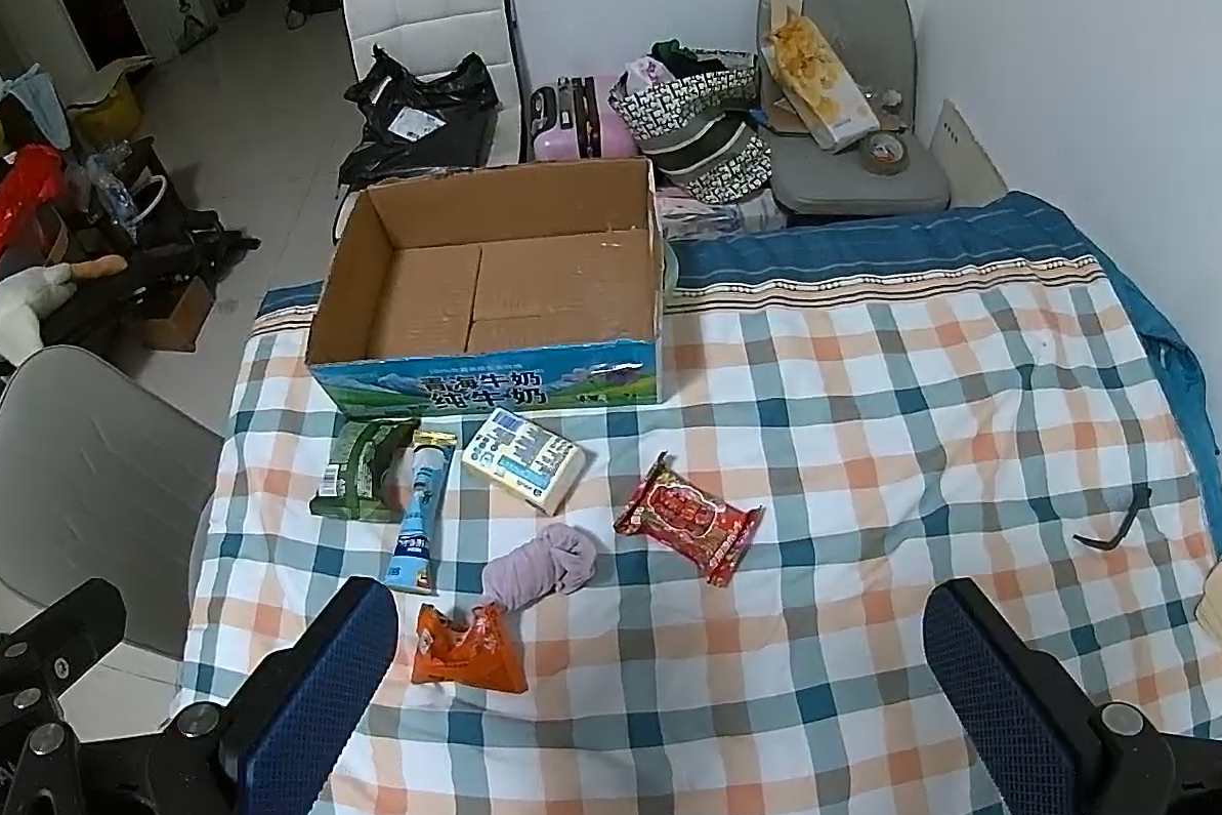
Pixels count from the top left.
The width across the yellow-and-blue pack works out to 6 cm.
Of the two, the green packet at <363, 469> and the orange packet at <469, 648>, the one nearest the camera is the orange packet.
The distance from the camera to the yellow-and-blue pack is 52 cm.
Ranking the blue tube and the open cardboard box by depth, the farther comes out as the open cardboard box.
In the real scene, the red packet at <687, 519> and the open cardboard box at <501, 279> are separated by 35 cm, point to point.
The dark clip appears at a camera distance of 52 cm.
